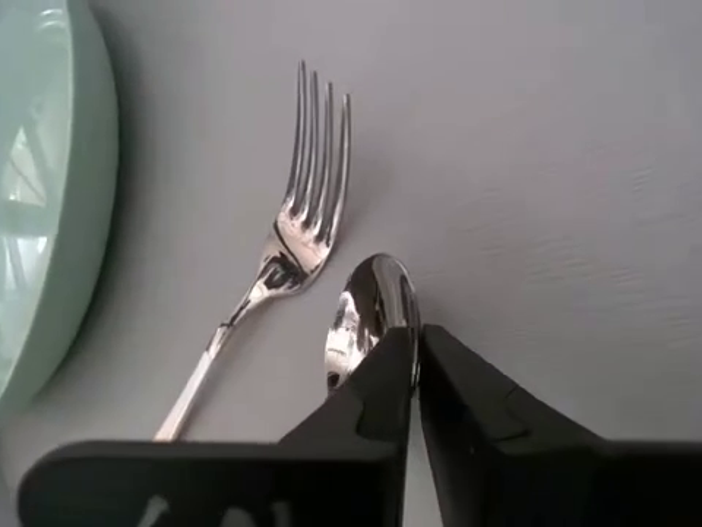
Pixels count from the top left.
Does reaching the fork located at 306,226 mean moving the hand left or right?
Left.

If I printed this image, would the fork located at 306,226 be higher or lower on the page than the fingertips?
Higher.

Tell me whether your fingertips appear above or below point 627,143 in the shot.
Below.

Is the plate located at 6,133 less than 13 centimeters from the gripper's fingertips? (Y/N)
N.

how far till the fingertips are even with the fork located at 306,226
4.5 centimeters.

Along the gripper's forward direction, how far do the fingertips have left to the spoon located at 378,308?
1.7 centimeters.

